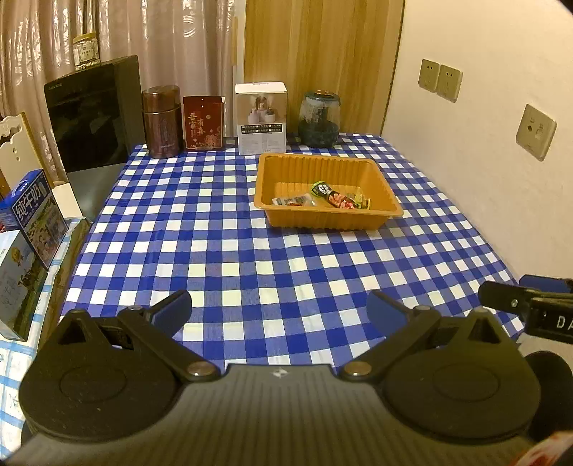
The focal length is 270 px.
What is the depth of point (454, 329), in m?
0.07
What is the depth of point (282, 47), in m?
0.65
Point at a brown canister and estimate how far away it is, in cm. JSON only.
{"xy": [162, 101], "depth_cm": 59.8}
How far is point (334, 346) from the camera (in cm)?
32.4
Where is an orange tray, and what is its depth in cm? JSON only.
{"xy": [283, 175], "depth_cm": 61.3}
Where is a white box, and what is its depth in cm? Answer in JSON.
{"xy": [259, 102], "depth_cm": 63.0}
